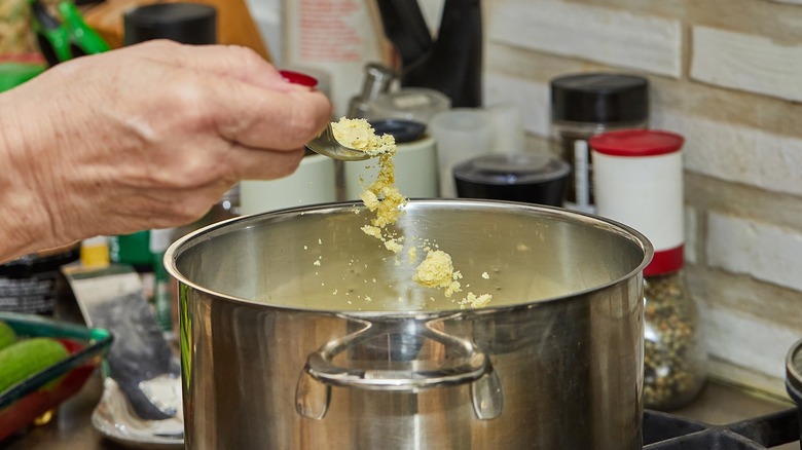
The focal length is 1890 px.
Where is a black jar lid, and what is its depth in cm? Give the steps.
Position in the image: (511, 169)
Edge pixels: (453, 171), (570, 167)
Apparent size = √((570 - 453)² + (171 - 167)²) = 117 px
Actual size ≈ 7.5 cm
Distance = focal length × actual size / apparent size = 1890 × 7.5 / 117 = 121.2 cm
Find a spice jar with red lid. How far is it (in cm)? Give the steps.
Position in the image: (665, 288)
Edge pixels: (630, 129), (684, 405)
Apparent size = √((684 - 630)² + (405 - 129)²) = 281 px
Actual size ≈ 17.7 cm
Distance = focal length × actual size / apparent size = 1890 × 17.7 / 281 = 119.0 cm
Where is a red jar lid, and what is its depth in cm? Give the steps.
Position in the image: (636, 143)
Edge pixels: (588, 143), (684, 141)
Apparent size = √((684 - 588)² + (143 - 141)²) = 96 px
Actual size ≈ 6.0 cm
Distance = focal length × actual size / apparent size = 1890 × 6.0 / 96 = 118.1 cm
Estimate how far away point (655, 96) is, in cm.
128.3
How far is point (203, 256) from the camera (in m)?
0.969
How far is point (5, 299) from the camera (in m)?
1.415
